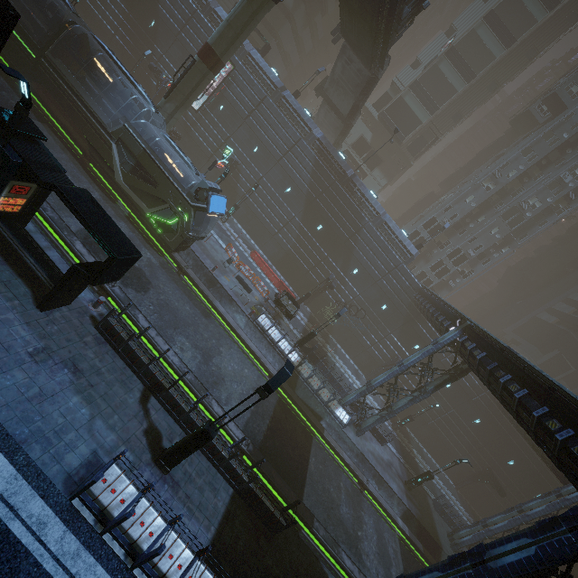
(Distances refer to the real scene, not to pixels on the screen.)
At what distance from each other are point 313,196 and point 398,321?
701 inches

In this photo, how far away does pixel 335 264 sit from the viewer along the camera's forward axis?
34656 mm

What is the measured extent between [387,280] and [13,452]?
32398 mm

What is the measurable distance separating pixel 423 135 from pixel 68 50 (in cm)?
4744

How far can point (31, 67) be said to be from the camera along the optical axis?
18250 mm

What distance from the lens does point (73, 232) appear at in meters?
13.9

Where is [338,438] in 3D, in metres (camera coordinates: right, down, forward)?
(3.74, 11.37, 21.98)

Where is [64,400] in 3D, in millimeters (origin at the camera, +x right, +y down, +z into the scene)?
(-6837, 3398, 8805)

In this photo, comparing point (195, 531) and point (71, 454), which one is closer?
point (71, 454)

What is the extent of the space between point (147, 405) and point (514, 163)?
52315mm

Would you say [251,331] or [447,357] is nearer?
[251,331]

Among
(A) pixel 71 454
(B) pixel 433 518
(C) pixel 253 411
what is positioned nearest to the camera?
(A) pixel 71 454

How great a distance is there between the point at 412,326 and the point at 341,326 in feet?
26.7

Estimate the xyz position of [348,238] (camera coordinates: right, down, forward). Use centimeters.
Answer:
(691, -586, 3378)

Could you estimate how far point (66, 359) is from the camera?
9594 millimetres

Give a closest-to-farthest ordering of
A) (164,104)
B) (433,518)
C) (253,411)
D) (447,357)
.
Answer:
(253,411)
(164,104)
(433,518)
(447,357)

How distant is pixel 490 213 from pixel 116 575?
5373cm

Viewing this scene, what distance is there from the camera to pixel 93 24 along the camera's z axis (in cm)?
3441

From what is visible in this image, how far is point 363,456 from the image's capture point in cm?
2228

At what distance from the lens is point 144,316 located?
14.0m

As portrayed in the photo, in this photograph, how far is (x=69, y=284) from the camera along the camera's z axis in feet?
31.4

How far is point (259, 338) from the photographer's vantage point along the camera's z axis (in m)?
21.8
